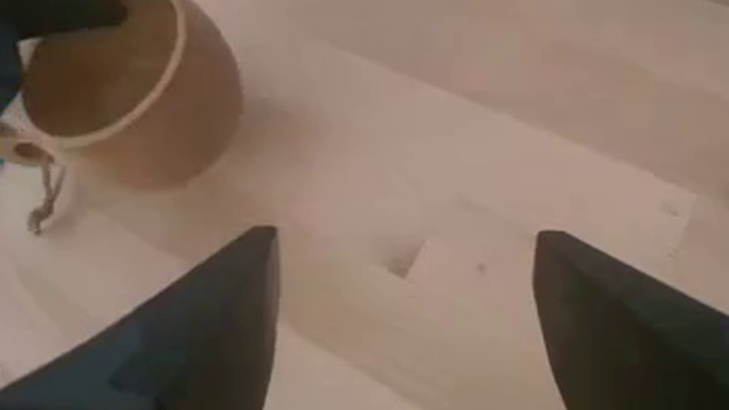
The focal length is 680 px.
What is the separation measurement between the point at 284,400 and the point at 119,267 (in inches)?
4.65

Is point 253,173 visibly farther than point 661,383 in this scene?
Yes

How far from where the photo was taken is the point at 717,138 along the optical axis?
30.6cm

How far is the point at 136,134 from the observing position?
273 mm

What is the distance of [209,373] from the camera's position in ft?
0.235

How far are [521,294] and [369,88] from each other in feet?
0.427

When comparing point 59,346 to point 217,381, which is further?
point 59,346

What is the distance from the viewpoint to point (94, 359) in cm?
6.6

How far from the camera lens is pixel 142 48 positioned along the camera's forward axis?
315 millimetres

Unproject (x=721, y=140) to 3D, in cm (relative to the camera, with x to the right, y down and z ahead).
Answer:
(16.1, -2.9, 30.5)

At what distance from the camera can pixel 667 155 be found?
309mm

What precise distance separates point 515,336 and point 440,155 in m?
0.092

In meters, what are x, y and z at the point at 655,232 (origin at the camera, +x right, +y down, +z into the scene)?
(0.128, 0.011, 0.303)

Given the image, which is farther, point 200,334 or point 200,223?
point 200,223

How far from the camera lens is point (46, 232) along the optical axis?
387 mm

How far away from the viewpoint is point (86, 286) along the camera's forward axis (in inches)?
14.63

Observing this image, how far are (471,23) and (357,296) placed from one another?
0.152 metres

